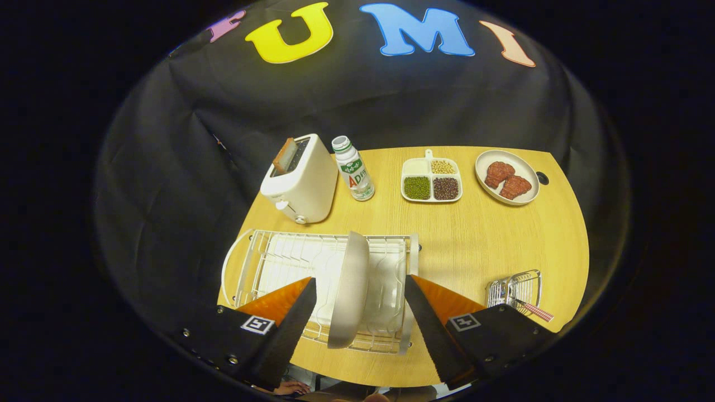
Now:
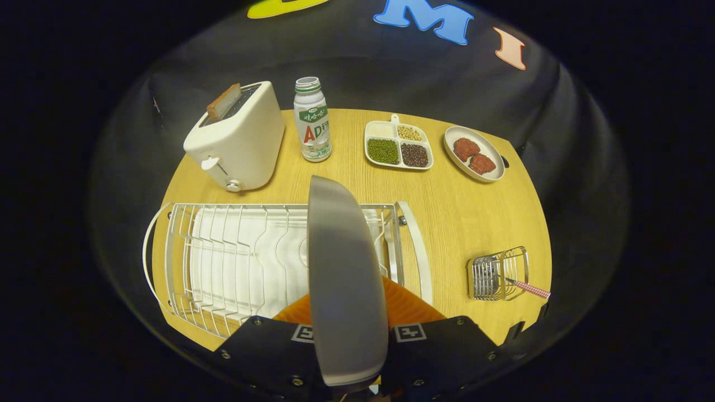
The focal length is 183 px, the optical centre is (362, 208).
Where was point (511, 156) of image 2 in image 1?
[551, 169]
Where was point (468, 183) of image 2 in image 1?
[498, 209]
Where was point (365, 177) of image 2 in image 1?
[401, 212]
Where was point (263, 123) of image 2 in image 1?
[318, 172]
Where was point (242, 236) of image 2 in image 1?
[304, 255]
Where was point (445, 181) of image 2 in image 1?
[474, 210]
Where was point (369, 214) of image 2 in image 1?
[400, 242]
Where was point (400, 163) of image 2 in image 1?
[430, 197]
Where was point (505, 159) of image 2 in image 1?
[543, 175]
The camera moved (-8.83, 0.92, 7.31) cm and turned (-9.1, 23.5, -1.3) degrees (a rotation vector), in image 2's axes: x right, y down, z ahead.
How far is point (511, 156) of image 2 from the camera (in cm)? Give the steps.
Match in image 1: (551, 169)
Lens distortion: too large to triangulate
Depth by eye ≈ 45.6 cm
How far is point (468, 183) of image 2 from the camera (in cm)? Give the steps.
Match in image 1: (498, 209)
Lens distortion: too large to triangulate
Depth by eye ≈ 37.6 cm
